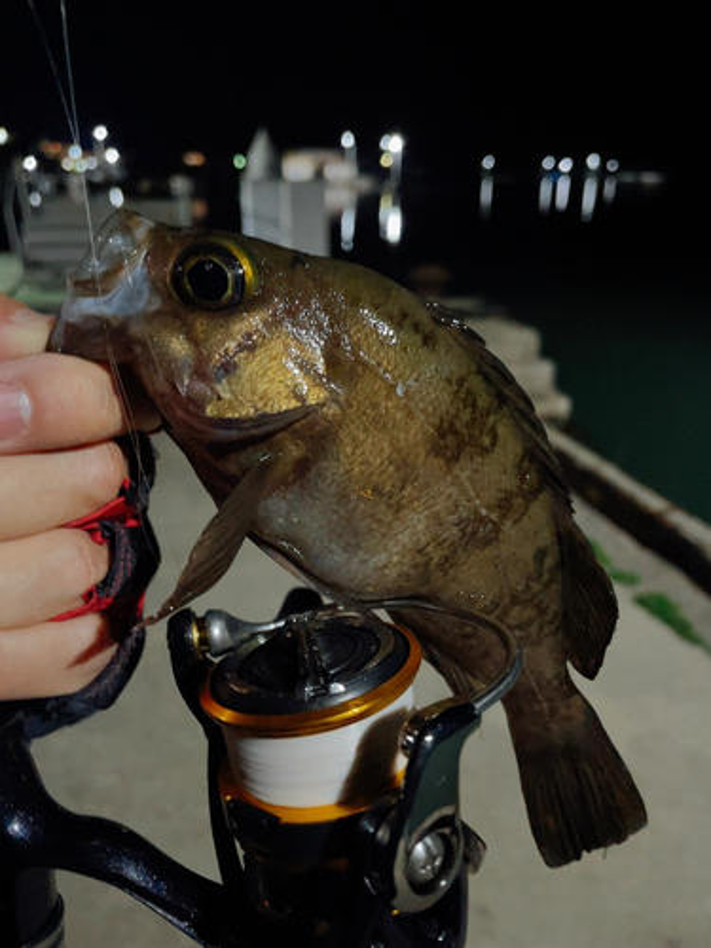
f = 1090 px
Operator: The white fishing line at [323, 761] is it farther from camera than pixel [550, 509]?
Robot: nope
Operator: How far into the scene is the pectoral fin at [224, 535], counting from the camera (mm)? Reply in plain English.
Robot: Relative to the camera, the pectoral fin at [224, 535] sits at a depth of 245 mm.
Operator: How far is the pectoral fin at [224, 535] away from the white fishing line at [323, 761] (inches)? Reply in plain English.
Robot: The actual distance between the pectoral fin at [224, 535] and the white fishing line at [323, 761] is close to 2.2 in.
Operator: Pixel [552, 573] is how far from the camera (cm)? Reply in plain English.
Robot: Seen from the camera, pixel [552, 573] lies at a depth of 30.0 cm.
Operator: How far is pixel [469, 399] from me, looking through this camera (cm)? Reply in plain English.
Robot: Seen from the camera, pixel [469, 399] lies at a depth of 28.0 cm.
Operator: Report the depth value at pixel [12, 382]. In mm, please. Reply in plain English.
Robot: The z-distance from the camera to pixel [12, 382] is 236 mm.
